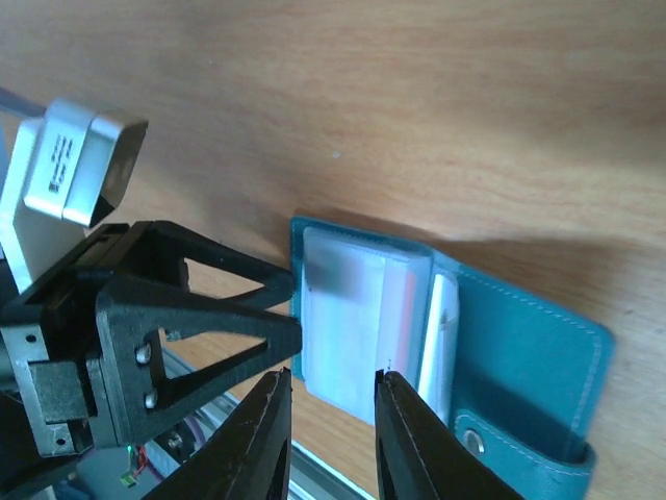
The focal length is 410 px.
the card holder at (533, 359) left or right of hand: Right.
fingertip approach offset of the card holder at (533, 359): 3.8cm.
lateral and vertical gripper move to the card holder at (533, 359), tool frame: Right: 6.8cm / down: 2.3cm.
